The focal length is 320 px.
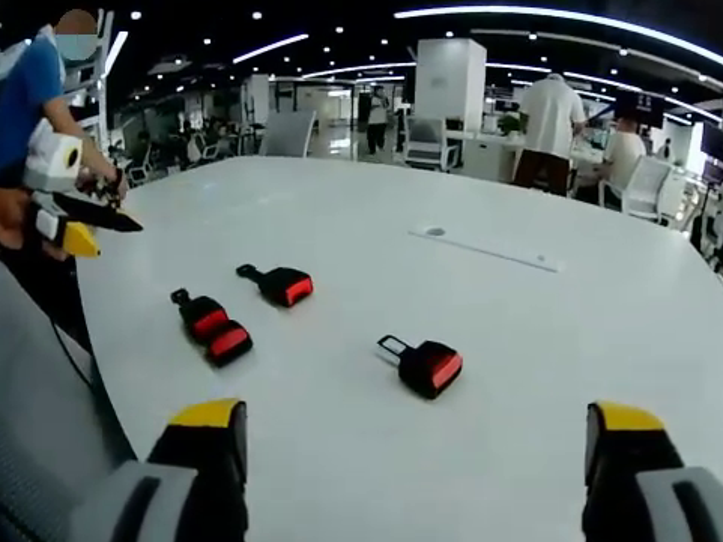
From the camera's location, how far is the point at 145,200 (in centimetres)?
104.9

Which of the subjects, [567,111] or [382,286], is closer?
[382,286]

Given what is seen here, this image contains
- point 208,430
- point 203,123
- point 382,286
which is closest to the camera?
point 208,430

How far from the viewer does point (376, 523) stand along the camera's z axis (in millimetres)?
171

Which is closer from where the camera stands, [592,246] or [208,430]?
[208,430]

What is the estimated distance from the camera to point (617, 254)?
51.8 cm

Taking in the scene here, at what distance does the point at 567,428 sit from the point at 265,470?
263mm

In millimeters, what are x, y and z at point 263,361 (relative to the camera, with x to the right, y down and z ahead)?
(-108, 97, 324)

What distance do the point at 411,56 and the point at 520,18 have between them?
267.3cm

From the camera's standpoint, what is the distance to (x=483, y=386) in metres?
0.278

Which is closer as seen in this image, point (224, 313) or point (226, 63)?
point (224, 313)

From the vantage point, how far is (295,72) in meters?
6.430

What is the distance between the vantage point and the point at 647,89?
3521 mm

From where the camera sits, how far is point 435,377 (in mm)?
262

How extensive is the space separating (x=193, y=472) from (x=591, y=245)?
743 millimetres

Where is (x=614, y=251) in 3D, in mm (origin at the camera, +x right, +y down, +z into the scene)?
(549, -42, 533)

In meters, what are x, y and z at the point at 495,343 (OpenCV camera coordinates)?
(0.150, 0.083, 0.331)

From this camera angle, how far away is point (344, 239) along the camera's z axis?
602 millimetres

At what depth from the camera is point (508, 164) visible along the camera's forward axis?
2936mm

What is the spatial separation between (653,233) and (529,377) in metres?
0.799

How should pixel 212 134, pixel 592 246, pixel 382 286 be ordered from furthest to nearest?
1. pixel 212 134
2. pixel 592 246
3. pixel 382 286

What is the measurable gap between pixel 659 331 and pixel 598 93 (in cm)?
696.7

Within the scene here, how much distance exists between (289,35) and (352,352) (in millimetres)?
6683
